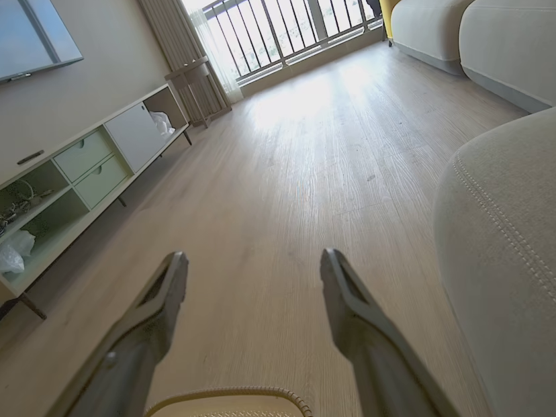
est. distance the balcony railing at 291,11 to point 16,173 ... 2837mm
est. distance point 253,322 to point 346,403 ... 284mm
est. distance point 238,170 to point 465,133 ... 975mm
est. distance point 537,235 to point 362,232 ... 627mm
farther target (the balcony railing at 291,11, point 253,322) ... the balcony railing at 291,11
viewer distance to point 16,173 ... 1217mm
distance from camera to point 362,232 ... 908mm
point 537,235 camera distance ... 282mm
